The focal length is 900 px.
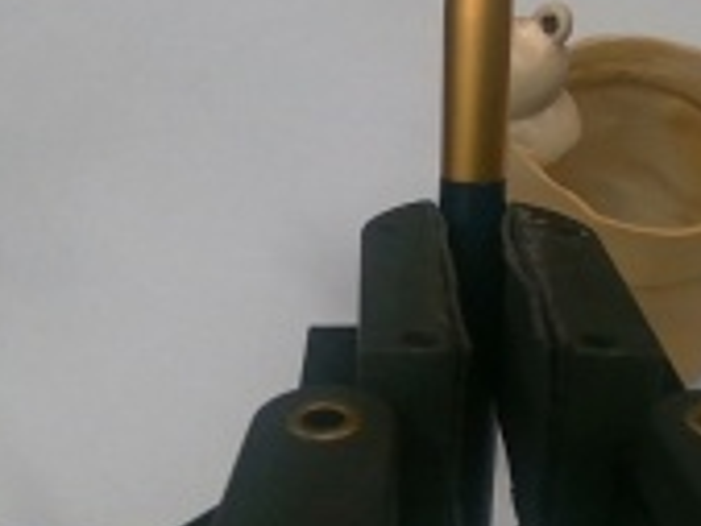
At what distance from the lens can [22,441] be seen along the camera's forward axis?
0.284 metres

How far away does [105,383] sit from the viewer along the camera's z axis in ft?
0.967

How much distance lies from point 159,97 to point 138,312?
11.8 centimetres

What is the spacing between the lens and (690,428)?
0.069 m

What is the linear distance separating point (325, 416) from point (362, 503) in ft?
0.037

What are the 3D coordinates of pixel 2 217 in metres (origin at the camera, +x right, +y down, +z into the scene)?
(-0.134, -0.018, 0.353)

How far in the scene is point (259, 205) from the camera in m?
0.338

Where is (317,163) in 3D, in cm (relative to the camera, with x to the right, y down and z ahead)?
(-1.2, -3.8, 34.8)

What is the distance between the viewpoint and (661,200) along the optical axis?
0.899 feet

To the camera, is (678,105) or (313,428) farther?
(678,105)

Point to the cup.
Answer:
[686,192]

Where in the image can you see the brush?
[479,2]

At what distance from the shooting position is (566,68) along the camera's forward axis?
217 millimetres

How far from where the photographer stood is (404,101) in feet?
1.201

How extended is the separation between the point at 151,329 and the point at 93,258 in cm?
4.4

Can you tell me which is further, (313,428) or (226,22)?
(226,22)

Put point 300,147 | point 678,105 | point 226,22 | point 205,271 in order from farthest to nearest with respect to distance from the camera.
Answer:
1. point 226,22
2. point 300,147
3. point 205,271
4. point 678,105

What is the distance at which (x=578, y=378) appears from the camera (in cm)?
7.5

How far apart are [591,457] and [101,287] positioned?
26.9 centimetres
